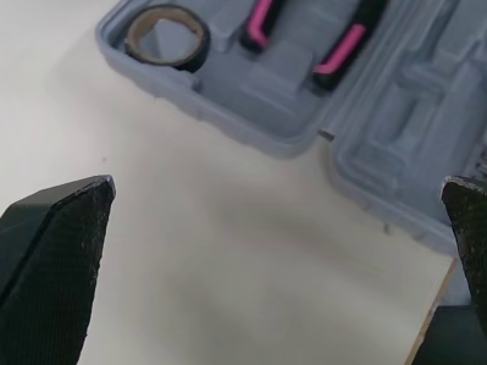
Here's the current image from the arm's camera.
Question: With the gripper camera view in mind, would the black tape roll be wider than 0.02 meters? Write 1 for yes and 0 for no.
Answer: 1

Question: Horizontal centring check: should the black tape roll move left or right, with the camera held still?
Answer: right

